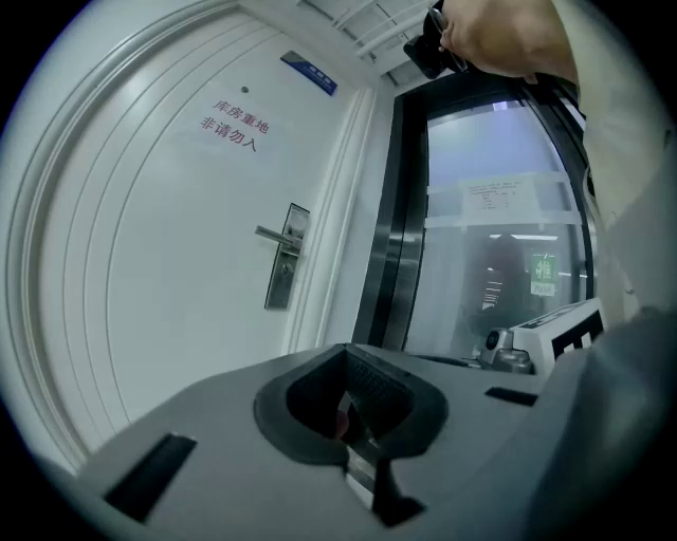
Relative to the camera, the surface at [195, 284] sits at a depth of 12.5 inches.
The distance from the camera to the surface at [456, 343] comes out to 19.9 inches.
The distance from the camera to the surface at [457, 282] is 21.8 inches.
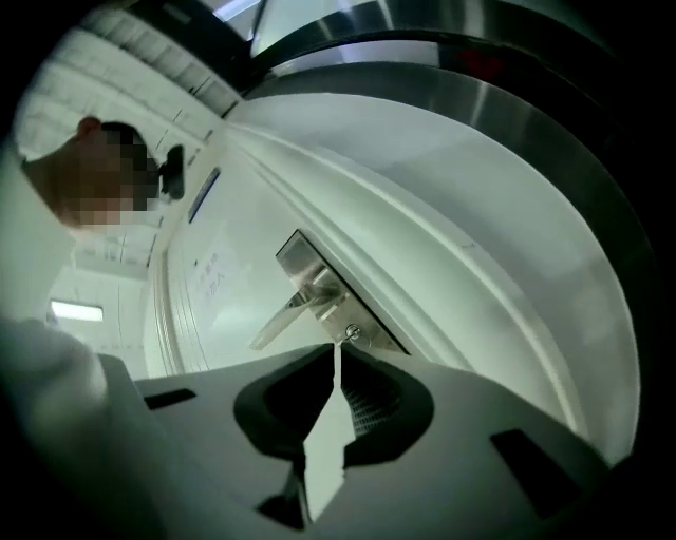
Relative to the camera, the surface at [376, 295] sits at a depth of 7.0 inches.
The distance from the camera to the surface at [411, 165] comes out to 7.2 inches.
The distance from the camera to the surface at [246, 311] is 12.0 inches.
